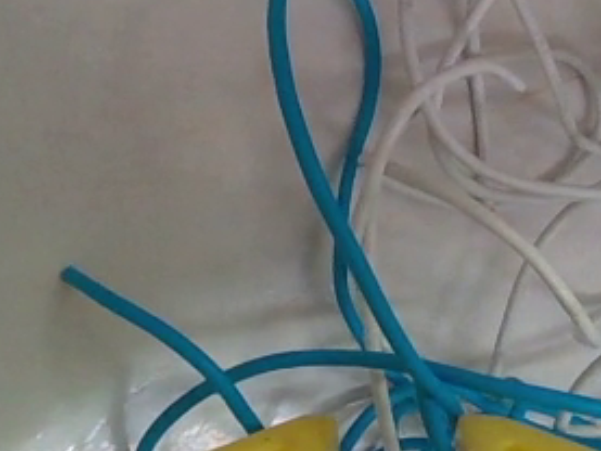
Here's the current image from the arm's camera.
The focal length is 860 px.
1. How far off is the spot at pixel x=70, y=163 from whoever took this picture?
10 cm
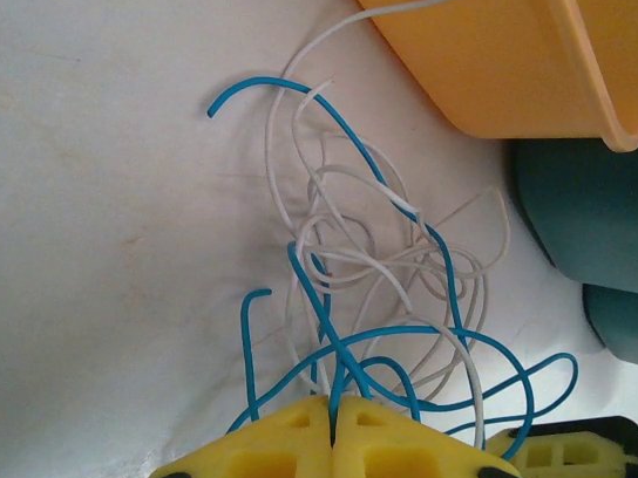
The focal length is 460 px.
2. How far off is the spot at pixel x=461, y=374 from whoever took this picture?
21 cm
